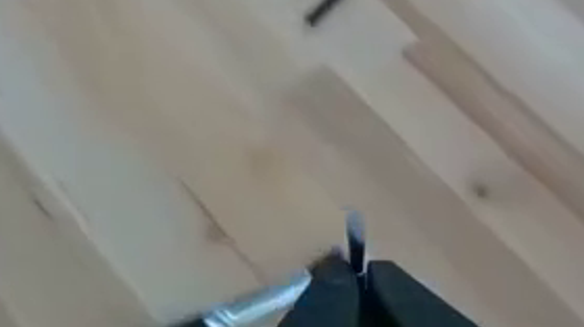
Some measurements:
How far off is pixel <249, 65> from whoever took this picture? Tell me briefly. Its depth is about 12.7 inches.
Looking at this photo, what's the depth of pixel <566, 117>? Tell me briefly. It's 12.6 inches away.
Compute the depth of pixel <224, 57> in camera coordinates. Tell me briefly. 12.8 inches or so.
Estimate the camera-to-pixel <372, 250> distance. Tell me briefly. Maybe 11.6 inches.
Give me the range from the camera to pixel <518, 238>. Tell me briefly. Somewhere near 11.8 inches.
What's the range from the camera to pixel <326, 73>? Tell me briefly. Approximately 12.7 inches.
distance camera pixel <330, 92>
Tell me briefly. Close to 12.6 inches.
